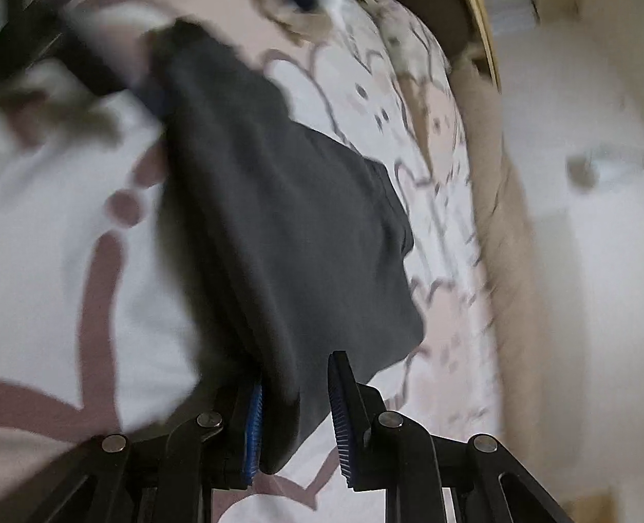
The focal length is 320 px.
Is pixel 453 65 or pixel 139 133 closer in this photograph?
pixel 139 133

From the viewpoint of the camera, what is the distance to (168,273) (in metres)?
0.10

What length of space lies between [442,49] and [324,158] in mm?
933

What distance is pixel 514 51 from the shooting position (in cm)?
98.0

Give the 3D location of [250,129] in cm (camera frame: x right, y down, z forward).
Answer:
(-3.1, -5.9, 12.9)

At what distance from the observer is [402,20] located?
0.58m

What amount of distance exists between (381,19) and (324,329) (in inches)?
30.18

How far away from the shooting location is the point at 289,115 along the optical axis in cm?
16.3

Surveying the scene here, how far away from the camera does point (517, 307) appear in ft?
2.75

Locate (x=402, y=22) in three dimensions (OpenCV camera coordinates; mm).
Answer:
(204, -573, 579)

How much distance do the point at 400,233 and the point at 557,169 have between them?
118.8 cm

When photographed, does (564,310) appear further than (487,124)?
Yes

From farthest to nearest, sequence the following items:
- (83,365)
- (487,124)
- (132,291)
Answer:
(487,124), (132,291), (83,365)

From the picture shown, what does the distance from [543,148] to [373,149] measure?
110.9cm

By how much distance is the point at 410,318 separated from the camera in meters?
0.24

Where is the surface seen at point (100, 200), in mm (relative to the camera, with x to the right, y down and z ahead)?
(-71, -21, 82)

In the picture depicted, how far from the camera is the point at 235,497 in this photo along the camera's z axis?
92mm

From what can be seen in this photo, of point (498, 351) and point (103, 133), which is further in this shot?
point (498, 351)

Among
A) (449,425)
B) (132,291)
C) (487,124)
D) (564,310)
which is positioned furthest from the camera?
(564,310)

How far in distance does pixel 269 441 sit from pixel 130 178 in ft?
0.36

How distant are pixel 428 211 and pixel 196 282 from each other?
1.476 feet

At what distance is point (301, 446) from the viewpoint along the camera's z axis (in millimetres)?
132

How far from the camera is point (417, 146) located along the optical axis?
54.8 centimetres
